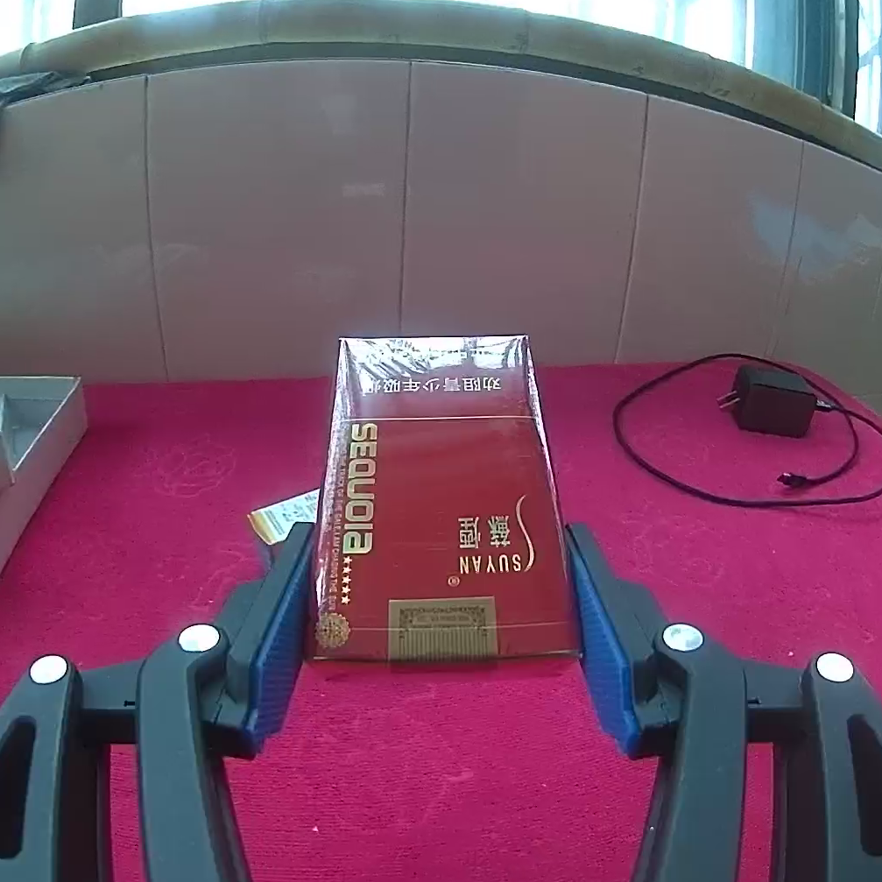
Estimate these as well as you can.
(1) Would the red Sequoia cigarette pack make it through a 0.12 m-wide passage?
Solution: yes
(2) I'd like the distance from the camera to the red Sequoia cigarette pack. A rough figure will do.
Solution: ~0.10 m
